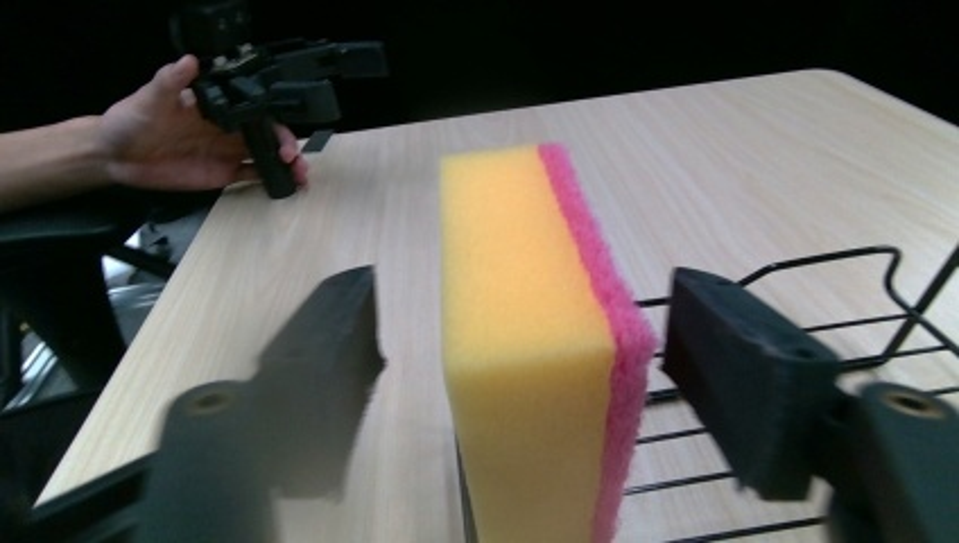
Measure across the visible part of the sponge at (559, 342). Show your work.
Actual span ≈ 3.0 cm
Endpoints: (444, 342), (654, 342)
Span in pixels = 654 - 444 = 210 px
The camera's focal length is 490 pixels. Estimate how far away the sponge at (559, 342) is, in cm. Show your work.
Depth = focal length × actual span / span in pixels = 490 × 3.0 / 210 = 7.0 cm
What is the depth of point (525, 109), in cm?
49.0
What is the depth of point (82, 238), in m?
0.385
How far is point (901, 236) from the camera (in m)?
0.290
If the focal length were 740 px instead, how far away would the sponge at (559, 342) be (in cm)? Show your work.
Depth = focal length × actual span / span in pixels = 740 × 3.0 / 210 = 10.6 cm
